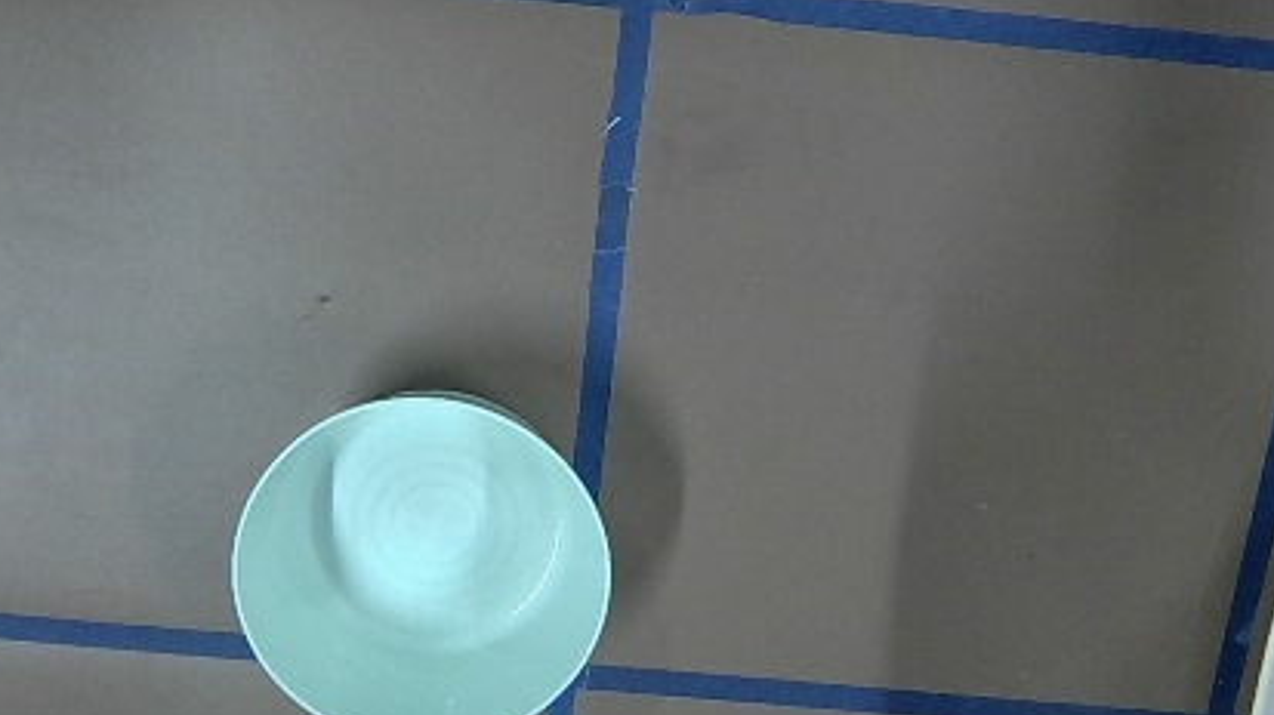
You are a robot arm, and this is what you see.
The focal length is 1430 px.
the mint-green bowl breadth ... 120 mm
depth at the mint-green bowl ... 499 mm
